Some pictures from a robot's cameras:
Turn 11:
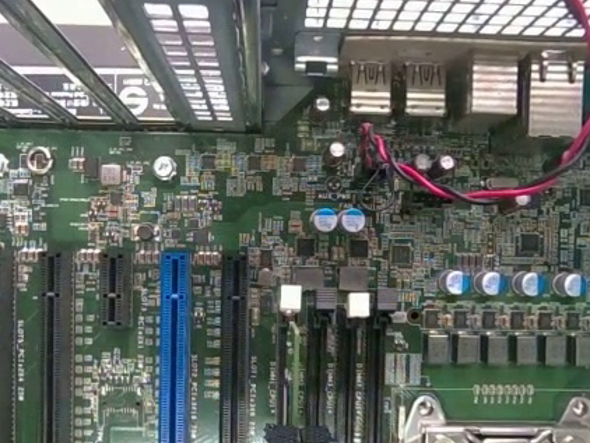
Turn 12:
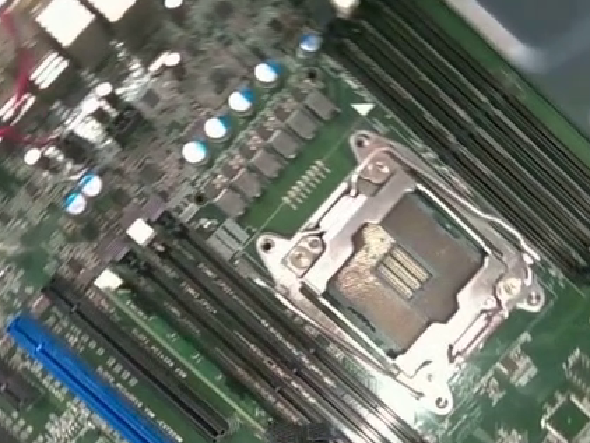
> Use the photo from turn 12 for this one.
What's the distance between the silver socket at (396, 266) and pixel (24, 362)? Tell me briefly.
It's about 153 millimeters.
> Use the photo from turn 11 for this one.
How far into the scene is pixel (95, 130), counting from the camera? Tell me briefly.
About 192 millimeters.
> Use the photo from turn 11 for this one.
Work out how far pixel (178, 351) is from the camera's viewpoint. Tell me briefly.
About 182 millimeters from the camera.
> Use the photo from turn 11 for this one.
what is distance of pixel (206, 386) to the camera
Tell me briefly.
188 millimeters, roughly.
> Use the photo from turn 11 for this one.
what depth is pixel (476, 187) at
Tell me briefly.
That's 198 millimeters.
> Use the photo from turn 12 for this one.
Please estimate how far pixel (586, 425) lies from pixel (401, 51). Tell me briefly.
Around 170 millimeters.
